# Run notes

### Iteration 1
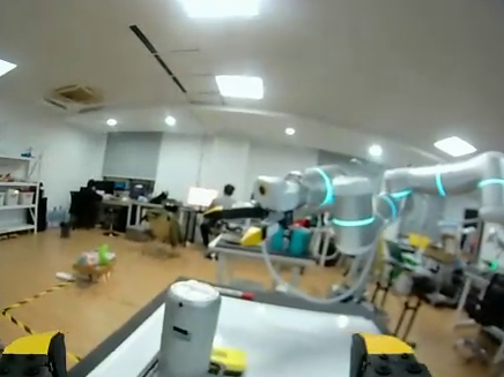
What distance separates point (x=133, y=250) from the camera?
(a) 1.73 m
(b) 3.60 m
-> b
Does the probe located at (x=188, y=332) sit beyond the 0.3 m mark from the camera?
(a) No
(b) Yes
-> a
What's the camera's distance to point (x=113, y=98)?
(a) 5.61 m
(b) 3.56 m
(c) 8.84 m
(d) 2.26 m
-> b

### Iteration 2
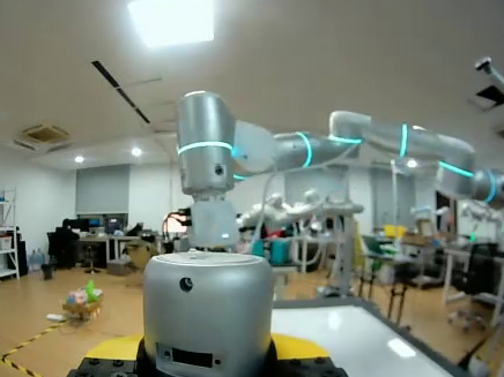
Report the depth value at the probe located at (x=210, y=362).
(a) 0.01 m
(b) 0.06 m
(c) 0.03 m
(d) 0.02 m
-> b

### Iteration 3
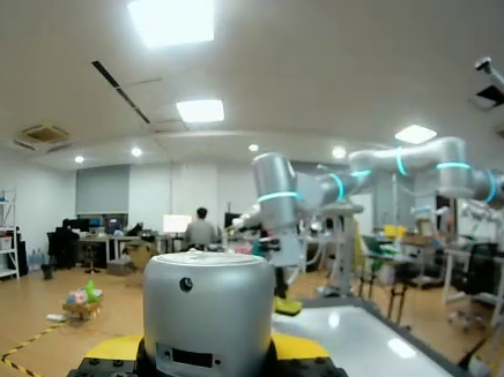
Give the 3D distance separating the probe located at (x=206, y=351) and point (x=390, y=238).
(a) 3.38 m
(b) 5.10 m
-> b

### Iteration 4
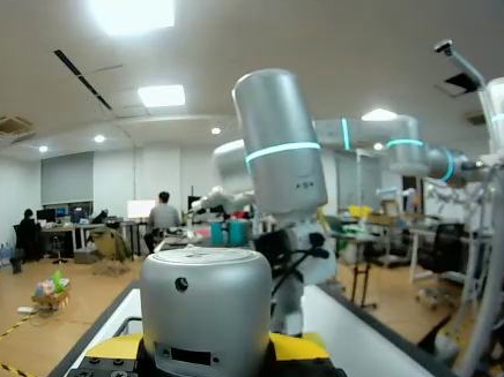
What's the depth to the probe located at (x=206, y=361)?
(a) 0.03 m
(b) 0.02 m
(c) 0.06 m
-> c
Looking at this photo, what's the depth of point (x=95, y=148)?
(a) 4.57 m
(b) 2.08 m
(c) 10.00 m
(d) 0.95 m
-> a
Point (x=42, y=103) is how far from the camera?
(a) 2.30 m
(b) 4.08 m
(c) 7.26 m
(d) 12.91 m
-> a

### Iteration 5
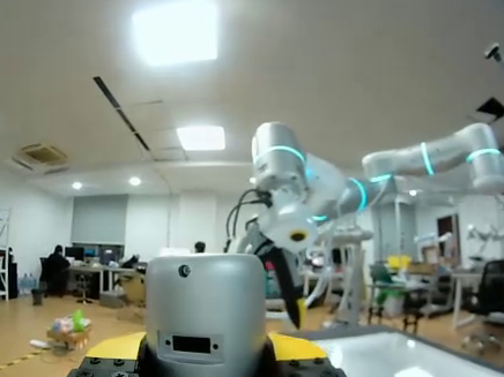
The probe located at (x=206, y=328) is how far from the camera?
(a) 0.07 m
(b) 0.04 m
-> a
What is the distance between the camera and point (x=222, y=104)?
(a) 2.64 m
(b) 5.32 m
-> a
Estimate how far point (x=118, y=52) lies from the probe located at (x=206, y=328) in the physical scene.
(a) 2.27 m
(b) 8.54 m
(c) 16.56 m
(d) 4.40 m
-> a
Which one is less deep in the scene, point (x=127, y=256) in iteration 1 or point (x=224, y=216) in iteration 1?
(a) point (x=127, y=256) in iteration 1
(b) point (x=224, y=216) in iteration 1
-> b
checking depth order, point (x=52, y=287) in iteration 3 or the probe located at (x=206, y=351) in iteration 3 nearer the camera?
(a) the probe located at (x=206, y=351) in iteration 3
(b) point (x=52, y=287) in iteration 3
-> a

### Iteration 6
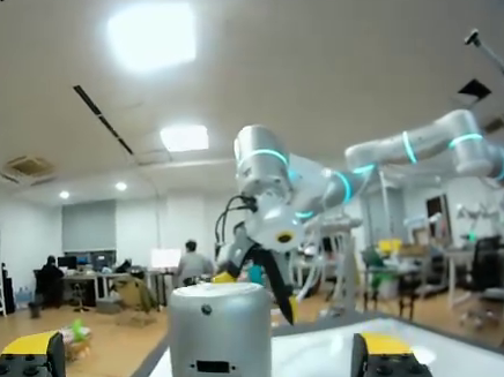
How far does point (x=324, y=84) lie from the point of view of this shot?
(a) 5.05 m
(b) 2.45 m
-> b
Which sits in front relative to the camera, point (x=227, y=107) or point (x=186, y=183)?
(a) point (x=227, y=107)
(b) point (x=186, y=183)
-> a
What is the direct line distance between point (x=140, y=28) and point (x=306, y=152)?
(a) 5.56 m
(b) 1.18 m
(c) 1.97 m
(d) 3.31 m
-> d
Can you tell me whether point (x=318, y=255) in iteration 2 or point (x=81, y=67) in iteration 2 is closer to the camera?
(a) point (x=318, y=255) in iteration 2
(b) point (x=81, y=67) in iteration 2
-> b
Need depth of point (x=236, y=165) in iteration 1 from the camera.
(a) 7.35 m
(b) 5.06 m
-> b
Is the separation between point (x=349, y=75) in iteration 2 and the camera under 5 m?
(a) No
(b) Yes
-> b
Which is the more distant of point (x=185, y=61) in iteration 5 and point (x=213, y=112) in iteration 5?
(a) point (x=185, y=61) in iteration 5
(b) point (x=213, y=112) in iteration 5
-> b
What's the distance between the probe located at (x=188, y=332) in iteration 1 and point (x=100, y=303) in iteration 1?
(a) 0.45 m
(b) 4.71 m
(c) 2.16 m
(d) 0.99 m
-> c
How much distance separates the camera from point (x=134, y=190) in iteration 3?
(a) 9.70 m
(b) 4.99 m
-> b
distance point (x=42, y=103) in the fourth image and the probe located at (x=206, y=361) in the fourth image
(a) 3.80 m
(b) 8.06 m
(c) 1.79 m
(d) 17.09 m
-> a
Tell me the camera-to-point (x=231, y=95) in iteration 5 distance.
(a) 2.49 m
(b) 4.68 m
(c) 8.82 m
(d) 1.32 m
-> a
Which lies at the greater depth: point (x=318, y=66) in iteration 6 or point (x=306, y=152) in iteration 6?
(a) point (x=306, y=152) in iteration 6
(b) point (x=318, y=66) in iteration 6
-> a
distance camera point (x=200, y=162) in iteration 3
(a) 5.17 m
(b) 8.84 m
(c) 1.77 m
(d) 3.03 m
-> a
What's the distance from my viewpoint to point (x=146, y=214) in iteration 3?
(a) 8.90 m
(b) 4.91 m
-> b
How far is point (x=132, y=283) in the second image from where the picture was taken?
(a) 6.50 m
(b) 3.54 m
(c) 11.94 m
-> b
